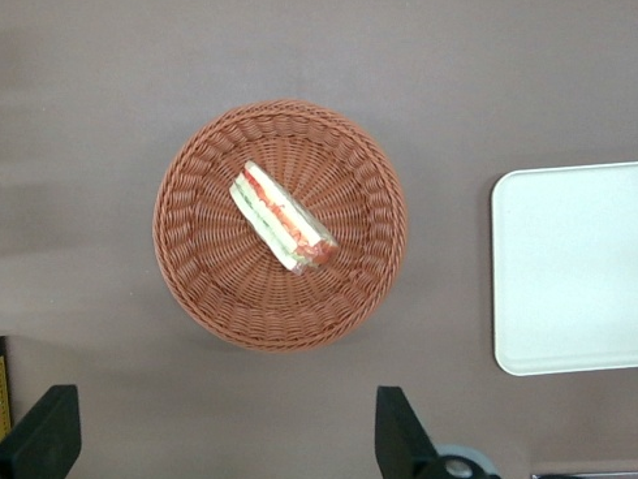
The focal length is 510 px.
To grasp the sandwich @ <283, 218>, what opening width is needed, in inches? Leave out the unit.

2

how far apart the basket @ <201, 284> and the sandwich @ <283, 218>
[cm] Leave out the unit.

15

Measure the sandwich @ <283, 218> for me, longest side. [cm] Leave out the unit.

14

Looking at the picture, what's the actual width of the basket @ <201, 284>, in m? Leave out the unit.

0.30

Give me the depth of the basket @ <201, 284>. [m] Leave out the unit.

0.62

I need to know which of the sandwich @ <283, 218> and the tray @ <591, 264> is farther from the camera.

tray

